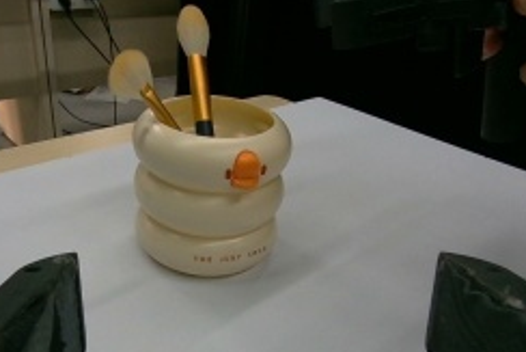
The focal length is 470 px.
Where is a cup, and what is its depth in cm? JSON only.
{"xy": [208, 180], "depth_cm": 27.4}
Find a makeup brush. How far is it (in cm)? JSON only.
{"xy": [130, 70], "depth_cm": 28.5}
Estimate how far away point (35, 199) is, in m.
0.393
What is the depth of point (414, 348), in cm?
28.5
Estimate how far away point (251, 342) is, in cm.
27.8
